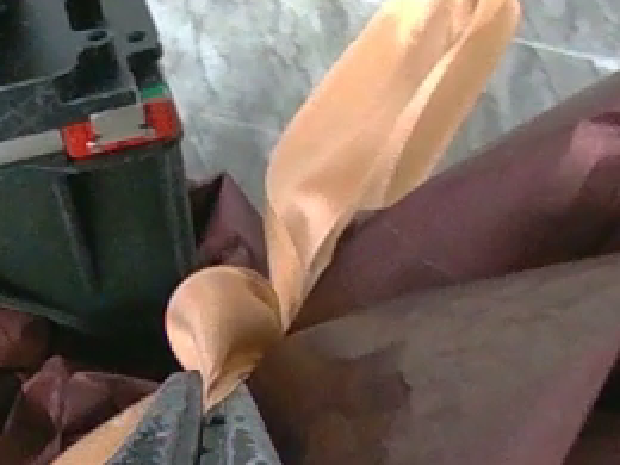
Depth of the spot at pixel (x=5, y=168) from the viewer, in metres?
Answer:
0.179
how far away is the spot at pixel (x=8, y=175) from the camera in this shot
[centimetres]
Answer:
17.9
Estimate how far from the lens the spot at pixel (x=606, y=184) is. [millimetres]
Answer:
169
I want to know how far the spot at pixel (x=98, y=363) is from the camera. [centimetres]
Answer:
23.4
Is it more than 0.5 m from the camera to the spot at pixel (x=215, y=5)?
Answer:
no
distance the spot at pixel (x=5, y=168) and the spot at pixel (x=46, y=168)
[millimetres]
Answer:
7
